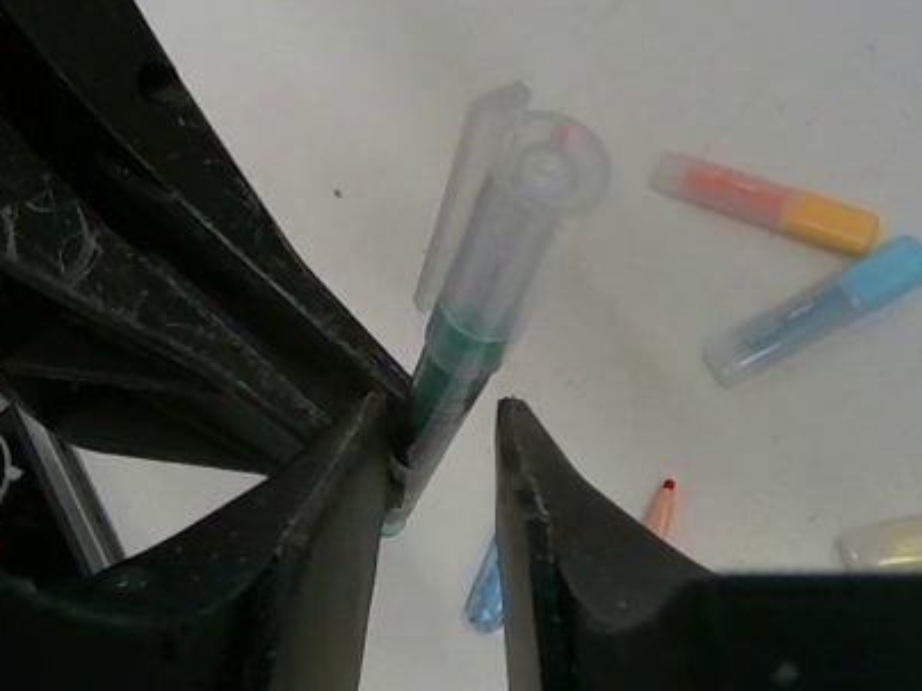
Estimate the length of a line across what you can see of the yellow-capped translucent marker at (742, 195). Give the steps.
Actual size ~ 12.1 cm
Opposite edges: (653, 168), (875, 237)
Apparent size = sqrt((875 - 653)**2 + (237 - 168)**2) = 232 px
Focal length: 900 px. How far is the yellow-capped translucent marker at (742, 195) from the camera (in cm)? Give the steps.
Depth = focal length * actual size / apparent size = 900 * 12.1 / 232 = 46.9 cm
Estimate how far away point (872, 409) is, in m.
0.43
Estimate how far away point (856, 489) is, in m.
0.41
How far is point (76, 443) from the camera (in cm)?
18.2
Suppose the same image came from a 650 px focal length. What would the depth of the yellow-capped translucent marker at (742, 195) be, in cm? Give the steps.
Depth = focal length * actual size / apparent size = 650 * 12.1 / 232 = 33.9 cm
